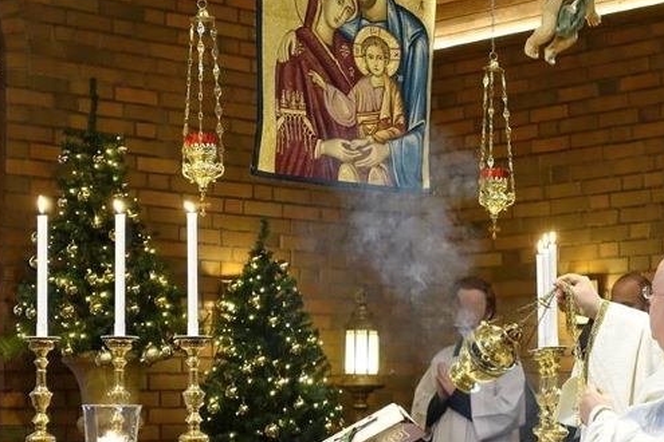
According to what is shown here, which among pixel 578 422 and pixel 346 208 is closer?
pixel 578 422

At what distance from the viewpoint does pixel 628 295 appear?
8421mm

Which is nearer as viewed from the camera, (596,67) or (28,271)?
(28,271)

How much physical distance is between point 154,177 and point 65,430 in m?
1.52

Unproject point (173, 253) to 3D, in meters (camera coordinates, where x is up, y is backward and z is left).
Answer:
(-0.18, -9.12, 0.88)

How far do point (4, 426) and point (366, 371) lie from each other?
249 cm

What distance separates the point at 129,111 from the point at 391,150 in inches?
99.1

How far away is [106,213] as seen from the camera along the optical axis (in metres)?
7.97

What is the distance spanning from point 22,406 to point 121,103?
5.85 ft

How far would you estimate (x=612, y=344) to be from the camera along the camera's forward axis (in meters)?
5.12

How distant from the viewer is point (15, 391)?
8.29m

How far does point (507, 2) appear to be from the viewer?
34.3 ft

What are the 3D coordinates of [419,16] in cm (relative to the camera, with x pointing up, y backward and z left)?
(89, -712, -38)

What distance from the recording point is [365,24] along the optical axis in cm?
700

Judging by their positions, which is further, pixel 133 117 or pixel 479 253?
pixel 479 253

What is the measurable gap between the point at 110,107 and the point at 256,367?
1.72 metres

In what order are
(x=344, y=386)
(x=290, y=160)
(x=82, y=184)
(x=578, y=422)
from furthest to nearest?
(x=344, y=386)
(x=82, y=184)
(x=290, y=160)
(x=578, y=422)

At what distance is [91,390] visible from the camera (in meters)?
7.90

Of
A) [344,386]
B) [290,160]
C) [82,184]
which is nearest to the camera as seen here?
[290,160]

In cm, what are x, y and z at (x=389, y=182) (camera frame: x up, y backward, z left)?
(16, -689, -24)

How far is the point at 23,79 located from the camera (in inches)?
338

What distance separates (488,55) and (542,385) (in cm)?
550

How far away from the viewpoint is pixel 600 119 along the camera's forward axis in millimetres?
10159
